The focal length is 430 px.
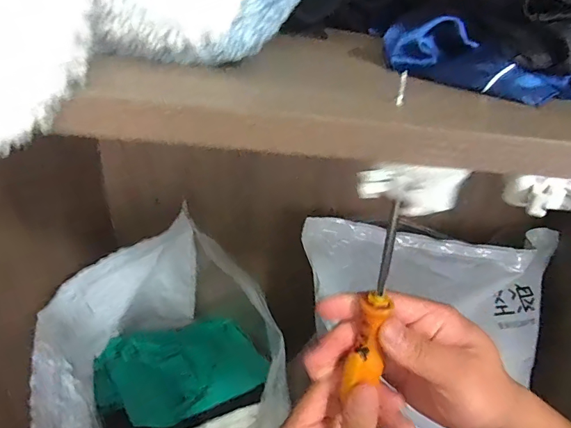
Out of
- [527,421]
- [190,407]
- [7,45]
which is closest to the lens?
[7,45]

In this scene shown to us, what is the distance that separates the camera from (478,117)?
23.4cm

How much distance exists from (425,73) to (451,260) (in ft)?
1.806

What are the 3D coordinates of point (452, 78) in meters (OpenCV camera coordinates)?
(0.104, -0.083, 0.253)

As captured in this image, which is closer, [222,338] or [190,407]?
[190,407]

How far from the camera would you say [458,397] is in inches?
9.79

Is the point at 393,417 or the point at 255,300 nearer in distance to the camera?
the point at 393,417

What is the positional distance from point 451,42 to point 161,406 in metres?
0.601

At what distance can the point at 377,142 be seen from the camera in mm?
178

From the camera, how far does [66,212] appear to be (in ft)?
2.303

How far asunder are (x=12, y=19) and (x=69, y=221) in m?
0.557

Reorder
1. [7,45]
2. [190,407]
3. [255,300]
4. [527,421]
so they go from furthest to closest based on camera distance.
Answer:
[190,407]
[255,300]
[527,421]
[7,45]

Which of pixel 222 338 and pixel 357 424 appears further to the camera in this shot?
pixel 222 338

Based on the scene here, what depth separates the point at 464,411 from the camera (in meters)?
0.250

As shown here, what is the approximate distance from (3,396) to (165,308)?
25.1 centimetres

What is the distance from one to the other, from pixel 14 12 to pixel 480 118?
231 millimetres

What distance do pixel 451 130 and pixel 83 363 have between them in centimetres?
52.6

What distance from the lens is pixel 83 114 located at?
177 millimetres

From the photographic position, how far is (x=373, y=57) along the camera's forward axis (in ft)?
0.987

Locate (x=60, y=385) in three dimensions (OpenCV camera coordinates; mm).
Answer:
(-248, 194, 524)

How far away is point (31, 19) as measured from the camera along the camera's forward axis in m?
0.206

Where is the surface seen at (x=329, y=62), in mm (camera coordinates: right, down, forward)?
(33, -106, 299)

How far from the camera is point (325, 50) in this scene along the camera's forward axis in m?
0.331
